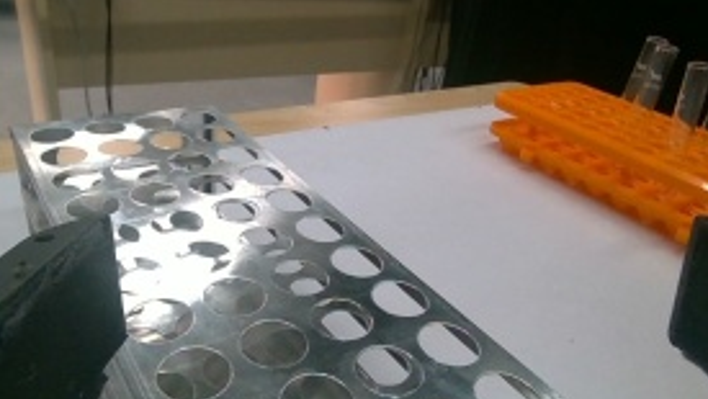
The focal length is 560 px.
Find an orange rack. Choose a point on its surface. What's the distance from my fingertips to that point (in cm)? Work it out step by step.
Where the fingertips would meet: pixel (386, 233), depth ~ 11.2 cm
Orange rack: pixel (601, 142), depth ~ 41.7 cm
Ahead = object depth - fingertip depth = 41.7 - 11.2 = 30.5 cm
Right of the fingertips ~ 18.8 cm
Down from the fingertips ~ -6.3 cm
Distance = sqrt(ahead**2 + right**2 + down**2) = sqrt(30.5**2 + 18.8**2 + (-6.3)**2) = 36.4 cm
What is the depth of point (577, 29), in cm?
138.7
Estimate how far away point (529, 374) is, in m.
0.16
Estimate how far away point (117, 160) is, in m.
0.24
